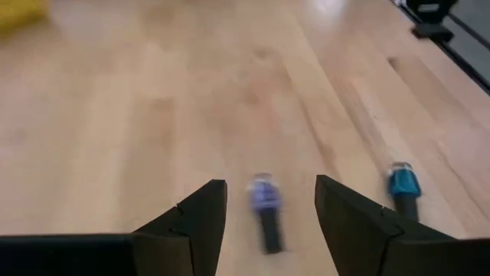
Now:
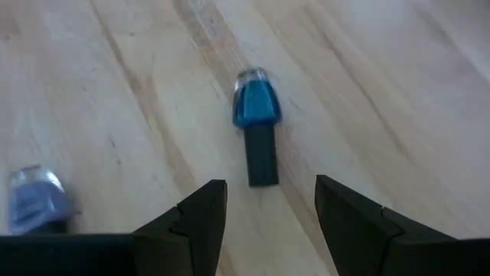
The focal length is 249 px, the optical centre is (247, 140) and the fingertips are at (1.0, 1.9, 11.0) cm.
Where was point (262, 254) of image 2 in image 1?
out of view
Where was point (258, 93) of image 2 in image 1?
[406, 176]
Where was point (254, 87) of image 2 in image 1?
[403, 173]
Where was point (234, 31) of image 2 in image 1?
[384, 139]
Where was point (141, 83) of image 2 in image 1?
[326, 150]
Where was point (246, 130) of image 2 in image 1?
[397, 196]
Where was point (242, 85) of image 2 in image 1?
[393, 170]
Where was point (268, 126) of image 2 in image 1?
[413, 197]
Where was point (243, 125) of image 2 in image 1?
[394, 193]
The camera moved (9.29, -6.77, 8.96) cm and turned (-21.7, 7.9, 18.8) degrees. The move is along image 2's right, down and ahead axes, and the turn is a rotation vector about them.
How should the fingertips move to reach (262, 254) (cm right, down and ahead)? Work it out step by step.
Same point in image 1: out of view, so can't triangulate
Depth ≈ 12.5 cm
Right of the camera = (x − centre x) × depth ÷ focal length = (262 − 247) × 12.5 ÷ 249 = 0.8 cm
Down from the camera = (y − centre y) × depth ÷ focal length = (254 − 140) × 12.5 ÷ 249 = 5.7 cm
From the fingertips = (right, down, depth) − fingertips = (0.8, 5.7, 12.5) − (1.0, 1.9, 11.0) = (-0.2, 3.8, 1.5) cm
Between the fingers? no
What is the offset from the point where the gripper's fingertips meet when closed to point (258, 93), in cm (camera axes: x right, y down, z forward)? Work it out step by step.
Same point in image 1: (406, 176)
Lens distortion: small
Corrected for the turn = (406, 176) rotated by (21.7, -7.9, -18.8) degrees = (356, 35)
Disparity in x = 356 − 258 = 98 px
Pixels from centre = 356 − 247 = 109 px
Depth = (focal length × move right − pixels from centre × move ahead) ÷ disparity = (249 × 9.29 − 109 × 8.96) ÷ 98 = (2313.21 − 976.64) ÷ 98 = 1336.57 ÷ 98 = 13.6 cm
Right of the camera = (x − centre x) × depth ÷ focal length = (258 − 247) × 13.6 ÷ 249 = 0.6 cm
Down from the camera = (y − centre y) × depth ÷ focal length = (93 − 140) × 13.6 ÷ 249 = -2.6 cm
From the fingertips = (right, down, depth) − fingertips = (0.6, -2.6, 13.6) − (1.0, 1.9, 11.0) = (-0.4, -4.5, 2.6) cm
Between the fingers? no
